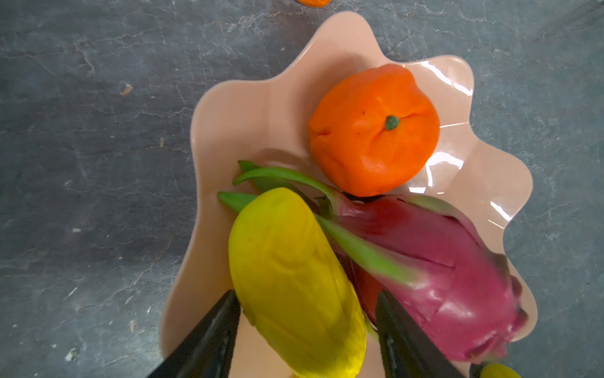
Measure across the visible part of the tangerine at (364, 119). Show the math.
Actual size ~ 6.4 cm
Opposite edges: (340, 82), (406, 181)
Apparent size = sqrt((406 - 340)**2 + (181 - 82)**2) = 119 px
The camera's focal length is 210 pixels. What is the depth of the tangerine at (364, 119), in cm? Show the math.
Distance from the camera = focal length * actual size / apparent size = 210 * 6.4 / 119 = 11.3 cm
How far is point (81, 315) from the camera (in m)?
0.13
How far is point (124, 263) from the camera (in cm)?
13.7
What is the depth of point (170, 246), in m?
0.14
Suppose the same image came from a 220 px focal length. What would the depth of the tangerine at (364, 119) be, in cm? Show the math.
Distance from the camera = focal length * actual size / apparent size = 220 * 6.4 / 119 = 11.8 cm
